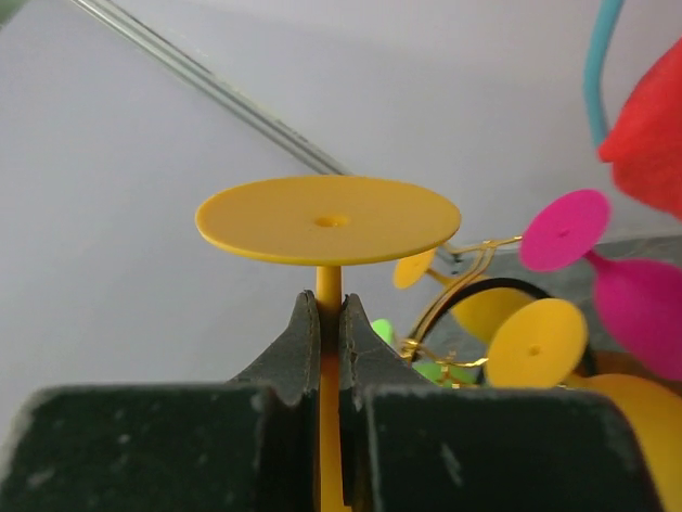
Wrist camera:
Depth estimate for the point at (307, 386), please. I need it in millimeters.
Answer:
73 mm
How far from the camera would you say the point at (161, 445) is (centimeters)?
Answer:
3.2 cm
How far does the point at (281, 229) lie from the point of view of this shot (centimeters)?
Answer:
10.7 cm
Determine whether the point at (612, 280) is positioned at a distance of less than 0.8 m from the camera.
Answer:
yes
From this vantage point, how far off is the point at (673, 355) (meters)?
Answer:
0.334 m
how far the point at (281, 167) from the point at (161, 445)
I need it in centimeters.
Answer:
85.2 cm
